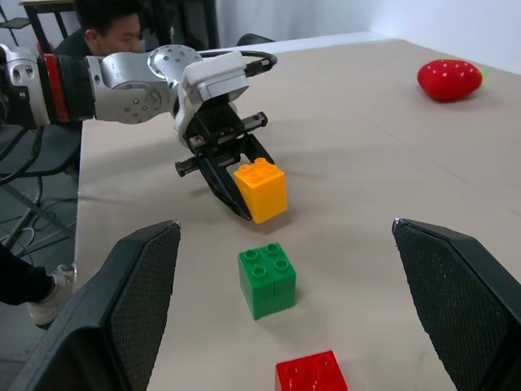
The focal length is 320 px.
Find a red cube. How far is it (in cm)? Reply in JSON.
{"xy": [312, 375], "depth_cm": 14.8}
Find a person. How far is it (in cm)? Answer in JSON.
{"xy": [105, 20], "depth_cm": 83.9}
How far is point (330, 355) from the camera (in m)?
0.154
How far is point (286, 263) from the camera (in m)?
0.202
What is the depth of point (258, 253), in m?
0.213
